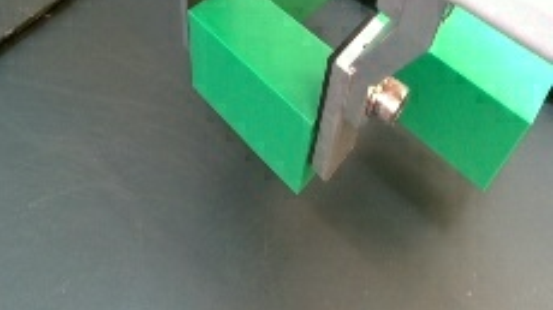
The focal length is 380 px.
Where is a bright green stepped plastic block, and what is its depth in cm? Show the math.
Pixel: (256, 61)
Edge pixels: (191, 22), (324, 43)
Size in pixels = sqrt((324 - 191)^2 + (43 - 22)^2) = 135 px
Real size: about 5.5 cm
Depth = focal length * real size / size in pixels = 380 * 5.5 / 135 = 15.5 cm
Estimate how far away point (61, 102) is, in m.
0.20
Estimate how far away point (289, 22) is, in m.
0.16
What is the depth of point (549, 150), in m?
0.20
